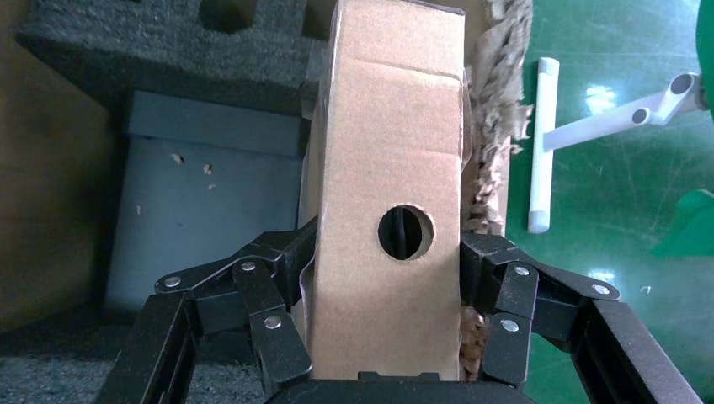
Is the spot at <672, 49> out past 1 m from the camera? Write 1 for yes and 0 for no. 1
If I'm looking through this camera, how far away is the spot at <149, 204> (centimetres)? around 34.2 cm
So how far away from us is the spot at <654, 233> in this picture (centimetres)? around 124.7 cm
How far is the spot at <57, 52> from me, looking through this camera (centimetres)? around 26.1 cm
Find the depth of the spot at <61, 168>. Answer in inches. around 12.1 in
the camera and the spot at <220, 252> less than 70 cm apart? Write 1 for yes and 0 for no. 1
